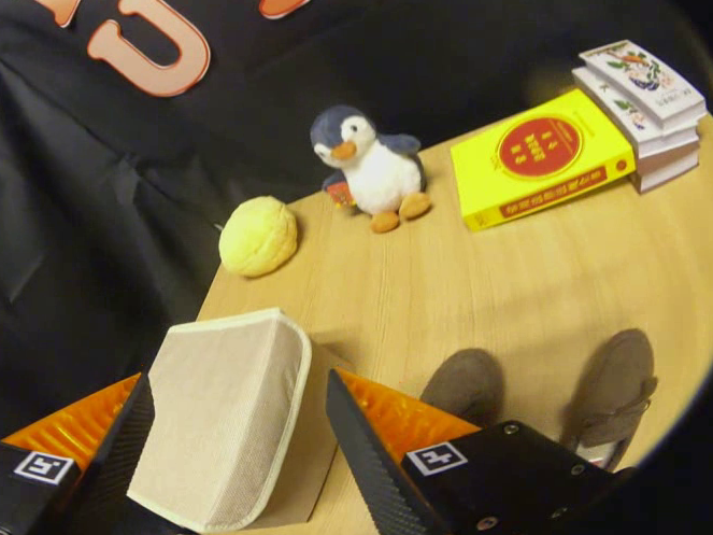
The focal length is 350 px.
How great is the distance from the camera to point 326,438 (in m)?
0.335

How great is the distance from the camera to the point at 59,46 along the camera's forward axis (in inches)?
20.07

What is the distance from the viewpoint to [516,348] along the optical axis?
1.210ft

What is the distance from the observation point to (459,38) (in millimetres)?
522

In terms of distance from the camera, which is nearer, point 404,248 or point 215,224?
point 404,248

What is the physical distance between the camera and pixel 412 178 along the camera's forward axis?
0.551m

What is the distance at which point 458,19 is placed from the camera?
48.7 centimetres

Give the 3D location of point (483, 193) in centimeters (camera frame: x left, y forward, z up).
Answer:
(-18.9, 47.6, 11.2)

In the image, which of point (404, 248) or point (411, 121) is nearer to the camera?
point (404, 248)

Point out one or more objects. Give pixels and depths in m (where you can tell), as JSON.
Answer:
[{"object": "round yellow plush ball", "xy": [258, 235], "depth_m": 0.614}, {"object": "yellow book", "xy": [539, 155]}, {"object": "plush penguin", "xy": [373, 164], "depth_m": 0.535}, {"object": "storage box", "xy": [227, 420], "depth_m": 0.264}]

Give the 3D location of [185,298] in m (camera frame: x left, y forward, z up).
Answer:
(0.538, 1.033, -0.125)

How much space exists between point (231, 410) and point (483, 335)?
292 mm

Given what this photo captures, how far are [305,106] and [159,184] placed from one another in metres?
0.547

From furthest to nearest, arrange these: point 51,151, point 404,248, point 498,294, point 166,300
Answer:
point 166,300 → point 51,151 → point 404,248 → point 498,294

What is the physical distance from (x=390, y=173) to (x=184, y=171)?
2.295 feet

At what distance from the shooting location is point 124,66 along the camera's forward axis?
604 millimetres

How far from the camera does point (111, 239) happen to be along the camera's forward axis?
33.86 inches

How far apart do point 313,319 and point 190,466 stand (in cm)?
33.9
